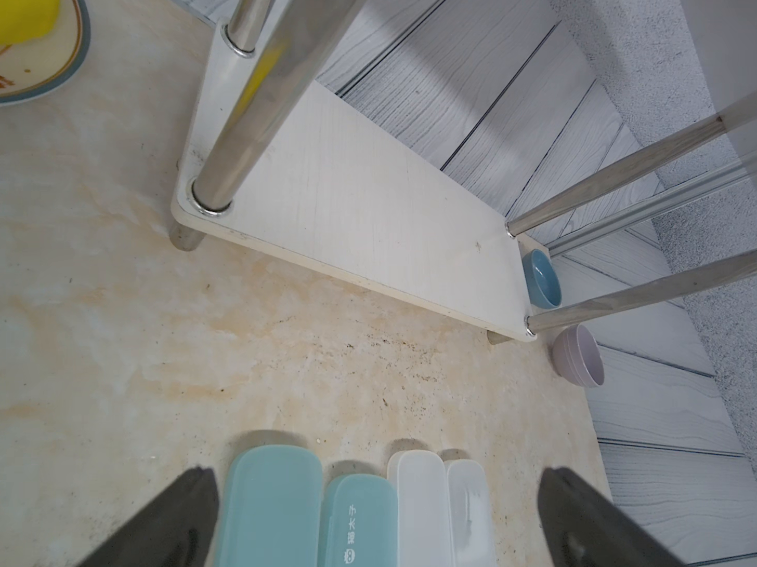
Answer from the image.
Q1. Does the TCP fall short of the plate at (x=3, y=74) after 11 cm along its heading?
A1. yes

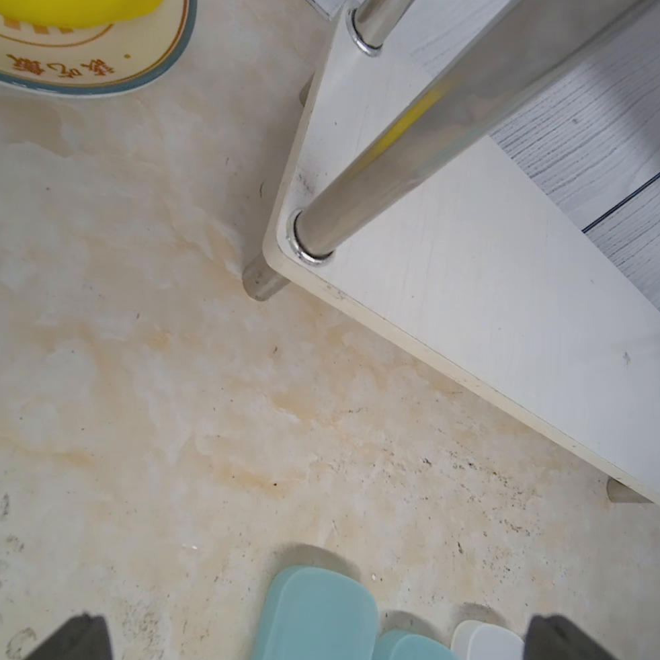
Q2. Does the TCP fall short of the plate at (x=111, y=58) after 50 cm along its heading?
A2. no

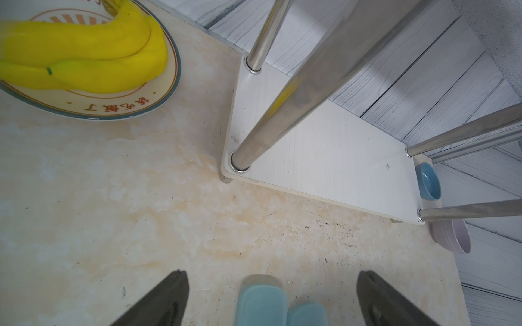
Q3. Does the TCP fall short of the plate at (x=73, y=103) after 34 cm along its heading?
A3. no

